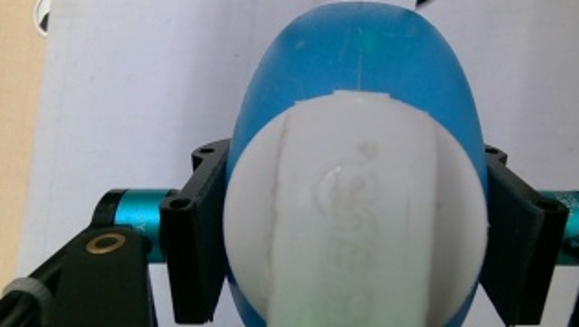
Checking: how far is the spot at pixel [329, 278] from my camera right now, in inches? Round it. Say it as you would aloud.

two inches

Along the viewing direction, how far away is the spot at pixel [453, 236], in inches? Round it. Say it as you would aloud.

three inches

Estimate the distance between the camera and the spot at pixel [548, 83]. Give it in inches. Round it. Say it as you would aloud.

thirteen inches

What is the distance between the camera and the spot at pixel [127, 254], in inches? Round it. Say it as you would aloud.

three inches

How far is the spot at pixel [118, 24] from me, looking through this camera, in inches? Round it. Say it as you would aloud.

fifteen inches

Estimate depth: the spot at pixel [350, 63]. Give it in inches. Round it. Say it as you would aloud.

three inches

